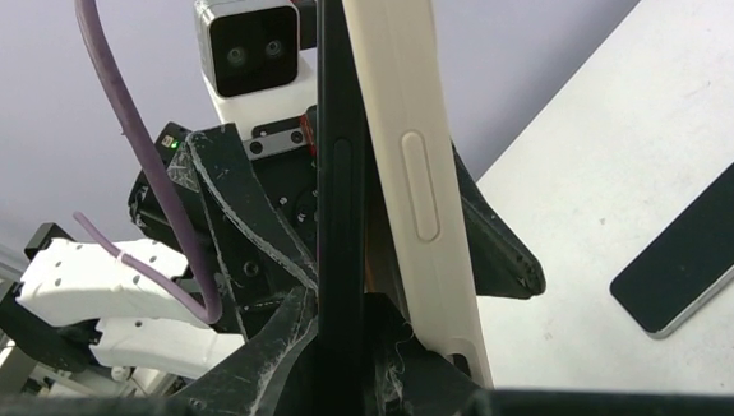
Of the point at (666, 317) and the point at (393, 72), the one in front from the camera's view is the point at (393, 72).
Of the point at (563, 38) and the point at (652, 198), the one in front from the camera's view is the point at (652, 198).
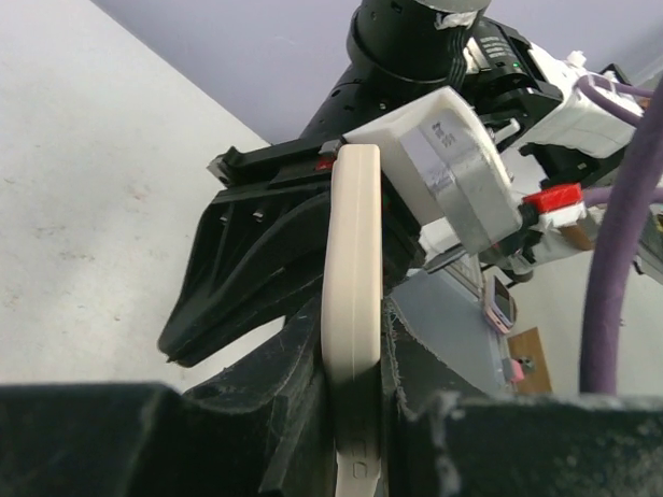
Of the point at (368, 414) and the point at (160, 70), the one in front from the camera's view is the point at (368, 414).
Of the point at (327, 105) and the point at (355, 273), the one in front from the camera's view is the point at (355, 273).
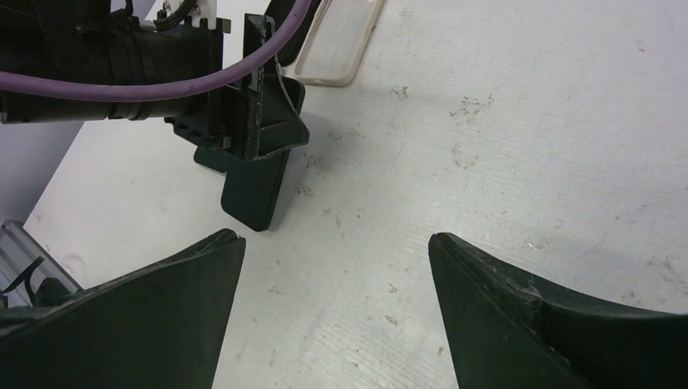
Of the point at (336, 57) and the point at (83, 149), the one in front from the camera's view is the point at (336, 57).
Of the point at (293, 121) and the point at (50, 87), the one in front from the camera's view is the point at (50, 87).
